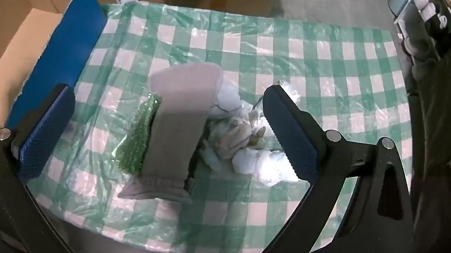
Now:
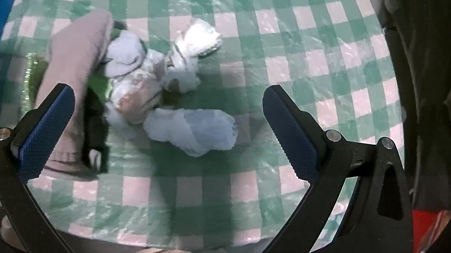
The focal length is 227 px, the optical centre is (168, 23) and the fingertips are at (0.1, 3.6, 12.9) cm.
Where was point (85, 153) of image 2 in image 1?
[185, 181]
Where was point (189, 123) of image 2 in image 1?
[272, 161]
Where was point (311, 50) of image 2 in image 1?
[355, 112]
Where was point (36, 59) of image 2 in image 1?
[156, 99]
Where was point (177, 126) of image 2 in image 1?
[262, 163]
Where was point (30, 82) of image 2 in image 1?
[151, 119]
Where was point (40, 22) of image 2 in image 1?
[138, 58]
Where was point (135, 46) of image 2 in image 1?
[238, 97]
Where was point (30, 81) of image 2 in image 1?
[152, 118]
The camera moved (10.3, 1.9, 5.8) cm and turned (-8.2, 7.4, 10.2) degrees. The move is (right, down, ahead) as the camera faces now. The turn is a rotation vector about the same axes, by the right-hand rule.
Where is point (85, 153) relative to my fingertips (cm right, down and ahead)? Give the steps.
In image 1: (185, 181)
Lens distortion: too large to triangulate
Depth ≈ 19.1 cm
Right of the camera ≈ -8.5 cm
Down from the camera ≈ 13.2 cm
From the fingertips = (right, down, depth) - fingertips = (-8.5, 13.2, 19.1) - (0.1, 3.6, 12.9) = (-8.6, 9.6, 6.2) cm
If I closed now, would that point be between the fingertips? no
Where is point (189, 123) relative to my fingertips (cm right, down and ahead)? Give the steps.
In image 1: (272, 161)
Lens distortion: too large to triangulate
Depth ≈ 19.7 cm
Right of the camera ≈ 1.9 cm
Down from the camera ≈ 9.4 cm
From the fingertips = (right, down, depth) - fingertips = (1.9, 9.4, 19.7) - (0.1, 3.6, 12.9) = (1.8, 5.8, 6.8) cm
If I closed now, would that point be between the fingertips? no
